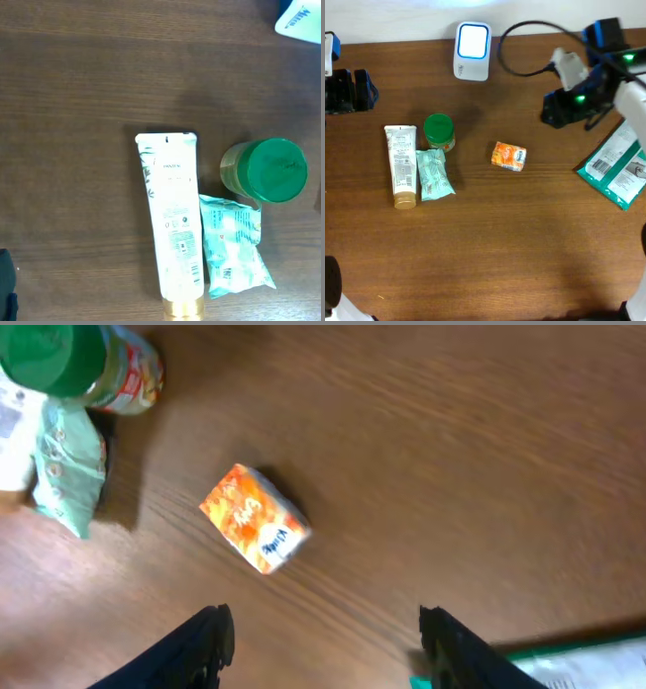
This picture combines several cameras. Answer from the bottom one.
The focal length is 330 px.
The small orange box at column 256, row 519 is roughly 2.2in across.
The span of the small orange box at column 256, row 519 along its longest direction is 3.1in.
